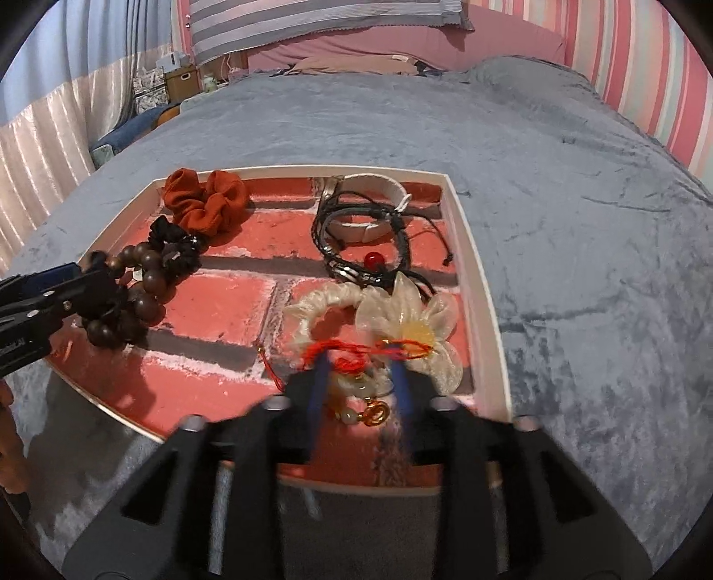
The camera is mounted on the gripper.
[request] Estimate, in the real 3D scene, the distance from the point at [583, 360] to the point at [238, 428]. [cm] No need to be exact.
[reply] Estimated: 20 cm.
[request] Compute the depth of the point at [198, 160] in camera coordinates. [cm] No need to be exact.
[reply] The depth is 36 cm.
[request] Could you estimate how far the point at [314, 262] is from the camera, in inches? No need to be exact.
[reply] Maybe 8 in.
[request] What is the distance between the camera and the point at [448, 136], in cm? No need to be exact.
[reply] It's 39 cm away.
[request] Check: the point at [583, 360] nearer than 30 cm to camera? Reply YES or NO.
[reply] YES
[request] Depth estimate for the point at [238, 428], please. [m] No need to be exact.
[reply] I'd estimate 0.06 m.
